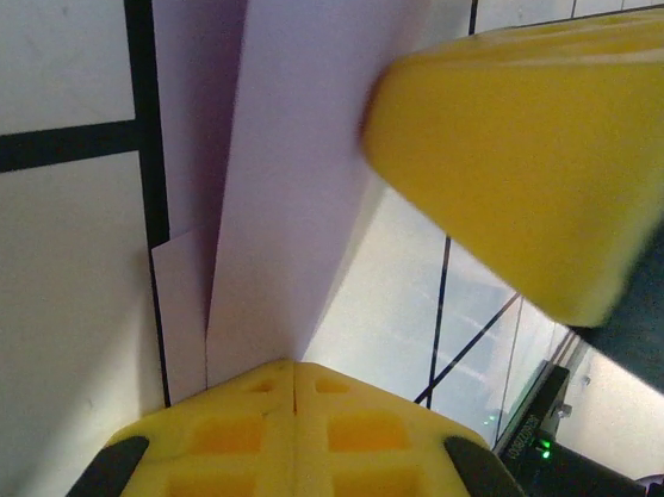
Prompt: How far sideways must you move the gripper to be aligned with the green light located at (545,453)?
[A] right: 16.6 centimeters
[B] left: 16.6 centimeters
Response: [A] right: 16.6 centimeters

Prompt: Give me the depth of the green light located at (545,453).
[A] 42.9 centimeters
[B] 20.3 centimeters
[C] 14.0 centimeters
[D] 29.5 centimeters
Response: [D] 29.5 centimeters

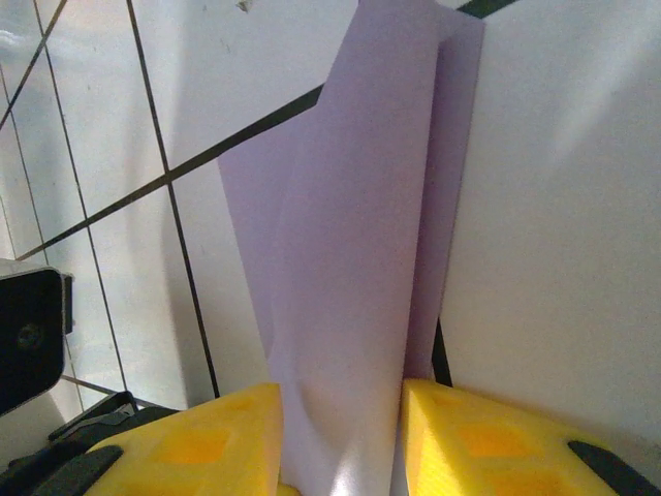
Prompt: How far sideways must you move the gripper to be aligned with the folded sheet located at (351,257)? In cm, please.
Response: Right: 0.3 centimeters

Prompt: Give me the depth of the folded sheet located at (351,257).
[A] 17.6 centimeters
[B] 9.5 centimeters
[C] 32.6 centimeters
Response: [B] 9.5 centimeters

